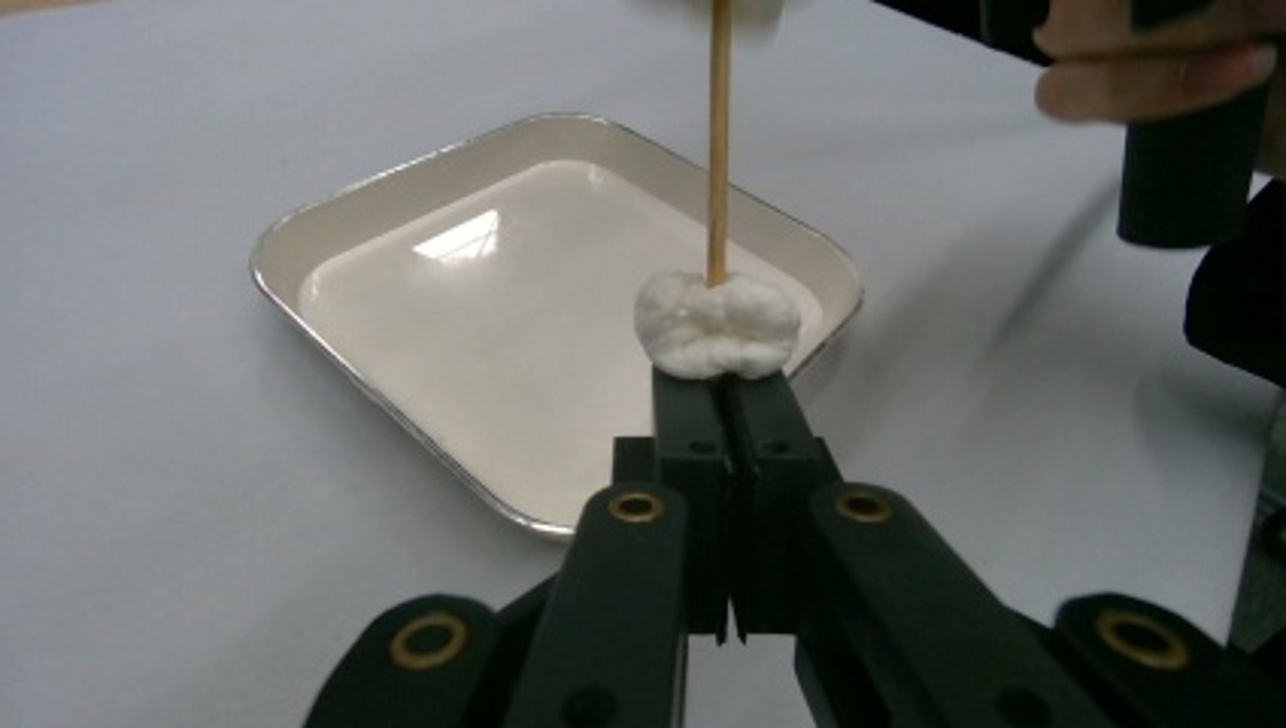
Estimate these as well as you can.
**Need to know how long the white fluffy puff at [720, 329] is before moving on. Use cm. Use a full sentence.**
Lengthwise, the white fluffy puff at [720, 329] comes in at around 2.5cm.

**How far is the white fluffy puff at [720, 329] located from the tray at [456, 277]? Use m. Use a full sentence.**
distance from the white fluffy puff at [720, 329] to the tray at [456, 277] is roughly 0.143m

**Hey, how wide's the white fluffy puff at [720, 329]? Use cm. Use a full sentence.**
A grasp on the white fluffy puff at [720, 329] requires a jaw opening of about 1.3cm.

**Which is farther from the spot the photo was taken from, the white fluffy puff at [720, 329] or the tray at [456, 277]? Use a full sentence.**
Checking the white fluffy puff at [720, 329] against the tray at [456, 277], the farther from the camera turns out to be the tray.

